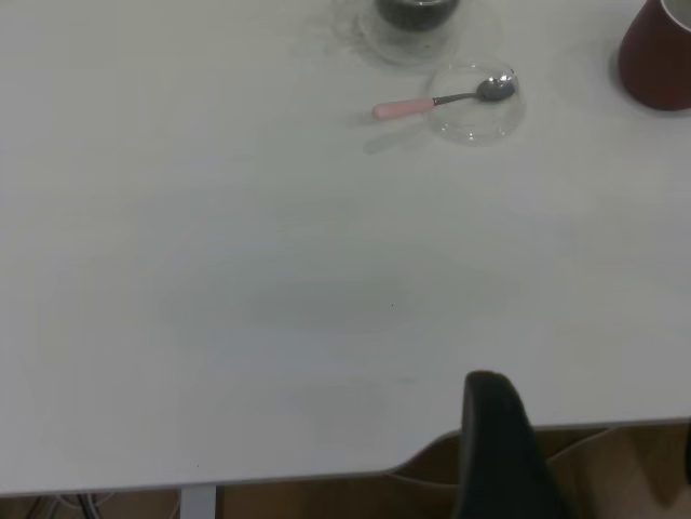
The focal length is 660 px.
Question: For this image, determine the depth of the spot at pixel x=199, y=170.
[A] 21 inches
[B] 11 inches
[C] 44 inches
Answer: A

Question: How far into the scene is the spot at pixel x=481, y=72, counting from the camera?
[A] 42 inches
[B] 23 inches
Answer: B

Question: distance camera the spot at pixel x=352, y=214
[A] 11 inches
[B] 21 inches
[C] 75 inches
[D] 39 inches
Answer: B

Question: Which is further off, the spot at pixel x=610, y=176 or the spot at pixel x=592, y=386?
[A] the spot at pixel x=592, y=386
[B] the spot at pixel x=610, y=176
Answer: B

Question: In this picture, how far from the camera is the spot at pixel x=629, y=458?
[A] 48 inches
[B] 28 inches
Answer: A

